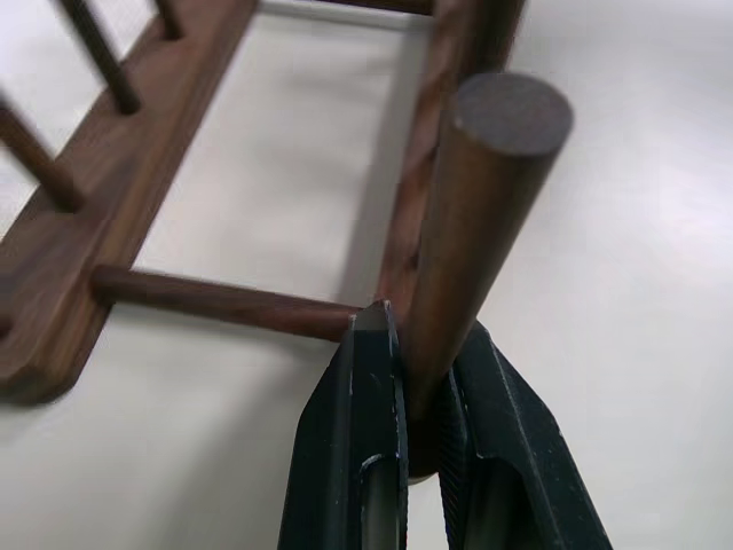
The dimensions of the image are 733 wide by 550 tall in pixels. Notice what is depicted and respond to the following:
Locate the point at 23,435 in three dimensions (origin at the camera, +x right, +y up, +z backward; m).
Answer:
(-0.077, -0.036, -0.100)

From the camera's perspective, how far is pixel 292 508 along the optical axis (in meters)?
0.055

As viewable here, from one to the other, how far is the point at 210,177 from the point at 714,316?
0.153 m

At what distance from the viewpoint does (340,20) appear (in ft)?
0.609

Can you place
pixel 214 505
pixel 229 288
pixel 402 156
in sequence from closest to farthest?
pixel 214 505 < pixel 229 288 < pixel 402 156

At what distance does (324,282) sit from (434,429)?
0.058 m

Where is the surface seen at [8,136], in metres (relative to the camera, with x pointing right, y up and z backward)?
(-0.084, 0.033, -0.105)

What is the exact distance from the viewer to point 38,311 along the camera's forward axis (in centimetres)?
11.0

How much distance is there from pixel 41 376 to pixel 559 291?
0.131 m

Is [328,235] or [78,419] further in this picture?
[328,235]

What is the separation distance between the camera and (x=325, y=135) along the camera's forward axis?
153 millimetres

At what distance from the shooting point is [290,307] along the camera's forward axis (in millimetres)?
113

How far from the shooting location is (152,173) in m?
0.138

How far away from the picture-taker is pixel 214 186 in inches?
5.51

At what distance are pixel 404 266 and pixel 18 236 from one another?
105mm

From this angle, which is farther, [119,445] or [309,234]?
[309,234]

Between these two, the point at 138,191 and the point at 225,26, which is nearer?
the point at 138,191

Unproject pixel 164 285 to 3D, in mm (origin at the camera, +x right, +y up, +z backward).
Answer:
(-52, -2, -115)

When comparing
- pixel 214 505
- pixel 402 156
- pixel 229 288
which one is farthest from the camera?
pixel 402 156

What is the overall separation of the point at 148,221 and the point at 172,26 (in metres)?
0.078

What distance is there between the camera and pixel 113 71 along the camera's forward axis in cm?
13.3

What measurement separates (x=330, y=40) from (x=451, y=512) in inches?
6.84

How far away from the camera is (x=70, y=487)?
0.313 feet
